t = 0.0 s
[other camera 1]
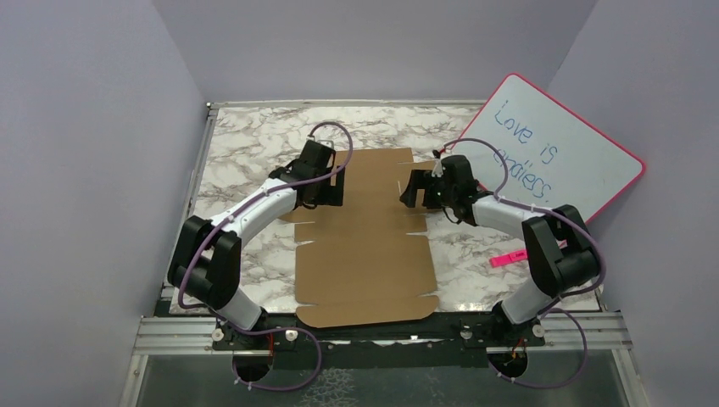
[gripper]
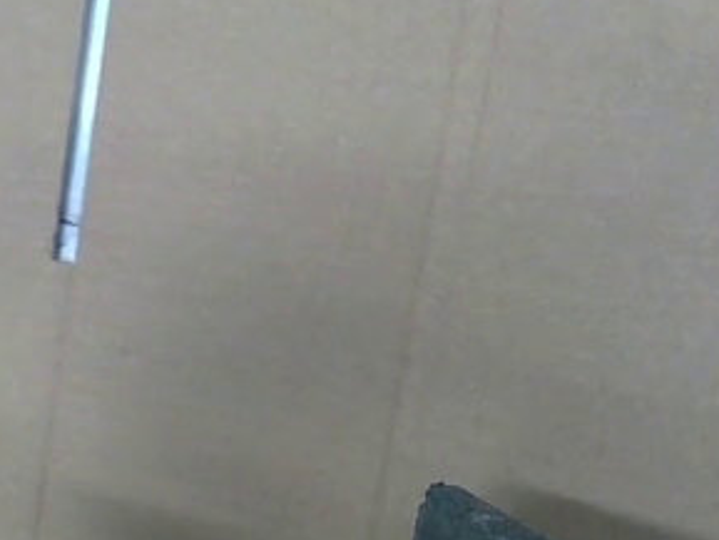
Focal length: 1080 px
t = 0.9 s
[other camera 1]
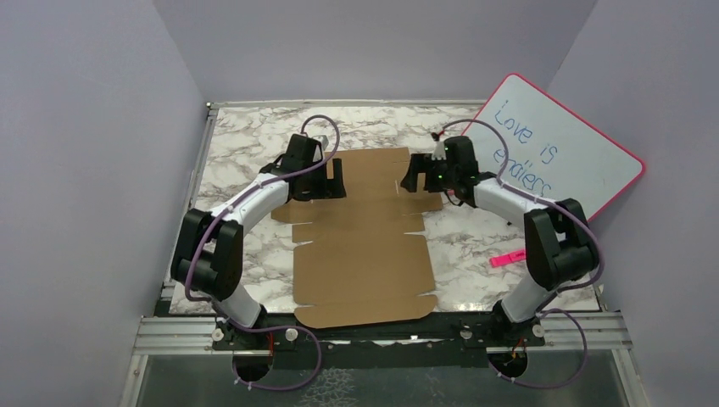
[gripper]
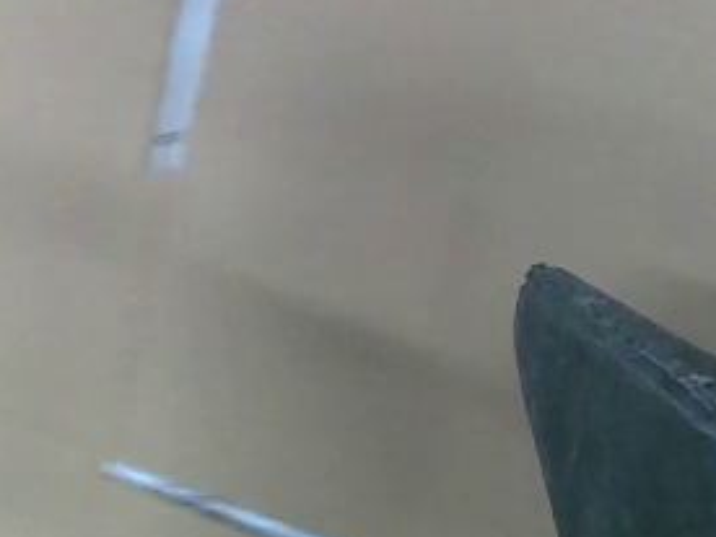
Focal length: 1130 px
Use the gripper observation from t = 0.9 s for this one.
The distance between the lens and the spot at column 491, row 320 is 8.2 inches.
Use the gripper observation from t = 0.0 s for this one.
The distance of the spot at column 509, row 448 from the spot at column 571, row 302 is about 1.0 inches.
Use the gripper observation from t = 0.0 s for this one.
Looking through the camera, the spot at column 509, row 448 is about 6.8 inches away.
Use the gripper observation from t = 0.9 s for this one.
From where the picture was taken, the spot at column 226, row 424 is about 8.8 inches away.
